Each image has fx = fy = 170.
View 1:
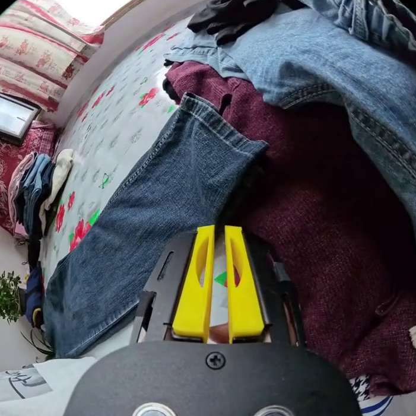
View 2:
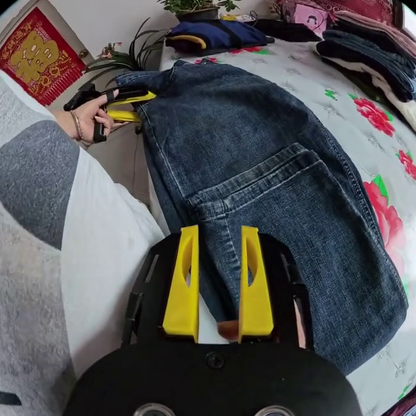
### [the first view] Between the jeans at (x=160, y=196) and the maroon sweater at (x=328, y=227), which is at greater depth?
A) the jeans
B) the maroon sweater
A

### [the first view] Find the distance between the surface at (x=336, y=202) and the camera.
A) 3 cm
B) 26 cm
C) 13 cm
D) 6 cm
C

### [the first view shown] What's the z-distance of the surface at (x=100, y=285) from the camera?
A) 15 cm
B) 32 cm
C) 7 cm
B

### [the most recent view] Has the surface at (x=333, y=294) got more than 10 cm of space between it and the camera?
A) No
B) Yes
B

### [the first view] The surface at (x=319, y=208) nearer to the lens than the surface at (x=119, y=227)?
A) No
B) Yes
B

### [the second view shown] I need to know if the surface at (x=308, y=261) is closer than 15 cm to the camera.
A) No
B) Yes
A

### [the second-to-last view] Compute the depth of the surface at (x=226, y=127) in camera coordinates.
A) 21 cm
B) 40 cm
A

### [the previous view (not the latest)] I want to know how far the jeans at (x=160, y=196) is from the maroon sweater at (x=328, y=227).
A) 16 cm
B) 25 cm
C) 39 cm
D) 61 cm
B

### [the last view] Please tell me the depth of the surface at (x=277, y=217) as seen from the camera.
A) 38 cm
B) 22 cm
B

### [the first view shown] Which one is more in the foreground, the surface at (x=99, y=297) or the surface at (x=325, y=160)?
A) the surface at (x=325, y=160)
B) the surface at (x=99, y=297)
A

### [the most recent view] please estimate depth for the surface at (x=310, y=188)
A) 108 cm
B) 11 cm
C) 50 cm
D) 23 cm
D

